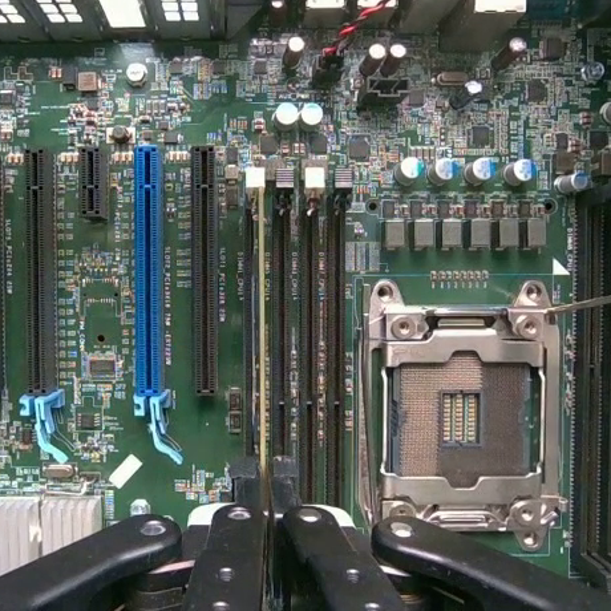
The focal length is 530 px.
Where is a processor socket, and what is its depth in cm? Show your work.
Pixel: (464, 417)
Edge pixels: (360, 414), (559, 416)
Size in the image = √((559 - 360)² + (416 - 414)²) = 199 px
Physical size ≈ 7.6 cm
Depth = focal length · physical size / size in the image = 530 · 7.6 / 199 = 20.2 cm
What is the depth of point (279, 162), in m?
0.194
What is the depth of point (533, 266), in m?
0.195
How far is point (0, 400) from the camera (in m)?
0.199
